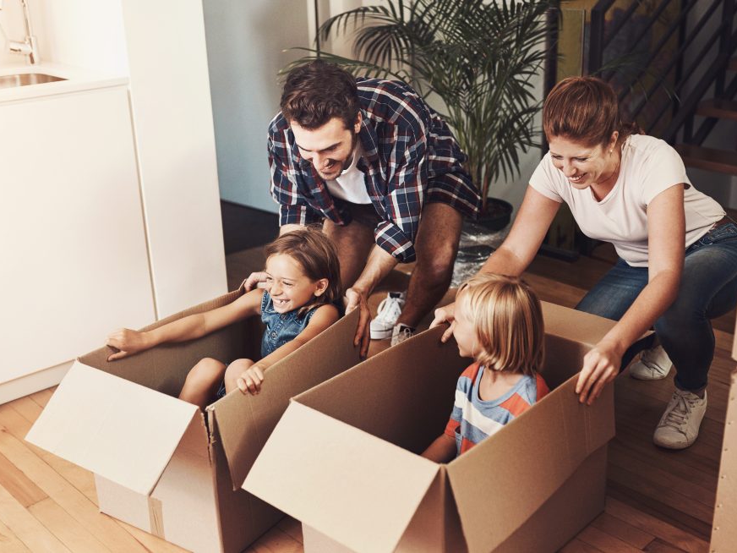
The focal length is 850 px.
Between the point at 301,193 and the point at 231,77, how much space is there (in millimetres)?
1701

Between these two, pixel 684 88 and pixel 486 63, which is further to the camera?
pixel 684 88

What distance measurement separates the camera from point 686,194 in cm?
205

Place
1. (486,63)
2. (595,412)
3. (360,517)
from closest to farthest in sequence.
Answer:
1. (360,517)
2. (595,412)
3. (486,63)

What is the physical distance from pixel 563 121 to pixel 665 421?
2.77 ft

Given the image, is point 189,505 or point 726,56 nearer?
point 189,505

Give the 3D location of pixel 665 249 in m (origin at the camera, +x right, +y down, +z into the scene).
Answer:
(0.62, -0.06, 1.77)

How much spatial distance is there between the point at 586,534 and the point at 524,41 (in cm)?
182

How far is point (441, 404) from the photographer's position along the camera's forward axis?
6.45 ft

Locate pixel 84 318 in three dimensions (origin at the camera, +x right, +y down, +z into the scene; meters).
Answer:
(-0.85, 0.12, 2.55)

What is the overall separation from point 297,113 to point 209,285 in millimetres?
1061

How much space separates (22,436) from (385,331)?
3.32 feet

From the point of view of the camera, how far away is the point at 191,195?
2688 millimetres

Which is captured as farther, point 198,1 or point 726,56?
point 726,56

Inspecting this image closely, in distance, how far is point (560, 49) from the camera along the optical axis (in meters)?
3.27

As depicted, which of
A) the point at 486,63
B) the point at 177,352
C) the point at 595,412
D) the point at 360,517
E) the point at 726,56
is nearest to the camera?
the point at 360,517

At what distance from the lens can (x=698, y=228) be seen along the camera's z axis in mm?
2053

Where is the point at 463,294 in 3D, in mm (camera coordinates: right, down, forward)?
(184, 35, 1655)

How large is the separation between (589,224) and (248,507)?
104 cm

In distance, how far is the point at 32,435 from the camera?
5.46 feet

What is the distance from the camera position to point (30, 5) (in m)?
2.77

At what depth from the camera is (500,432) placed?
139 centimetres

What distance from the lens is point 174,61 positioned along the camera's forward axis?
255cm
